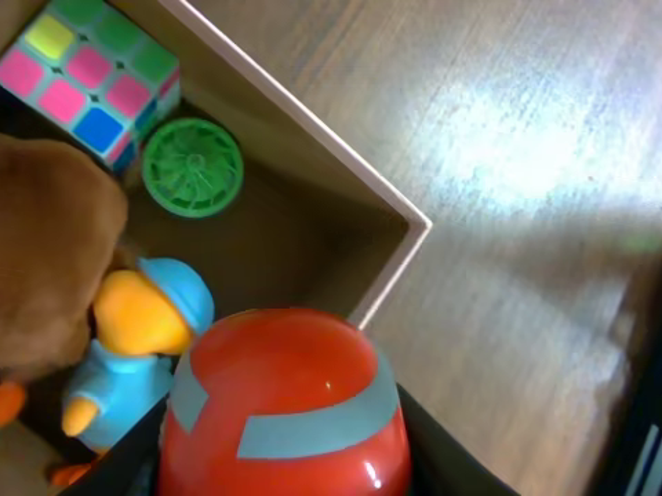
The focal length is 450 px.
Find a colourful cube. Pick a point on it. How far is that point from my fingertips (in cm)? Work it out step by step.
Where the fingertips would meet: pixel (286, 407), depth ≈ 9.5 cm
Colourful cube: pixel (86, 68), depth ≈ 19.5 cm
Forward = object depth − fingertip depth = 19.5 − 9.5 = 10.0 cm
Right of the fingertips ≈ -8.9 cm
Down from the fingertips ≈ -11.3 cm
Distance = √(forward² + right² + down²) = √(10.0² + (-8.9)² + (-11.3)²) = 17.5 cm
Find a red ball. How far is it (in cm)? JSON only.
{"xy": [284, 426], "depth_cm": 6.6}
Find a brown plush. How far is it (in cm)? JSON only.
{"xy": [3, 221], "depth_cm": 17.1}
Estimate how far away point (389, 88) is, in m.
0.289
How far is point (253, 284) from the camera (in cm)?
26.4
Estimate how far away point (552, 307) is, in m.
0.319
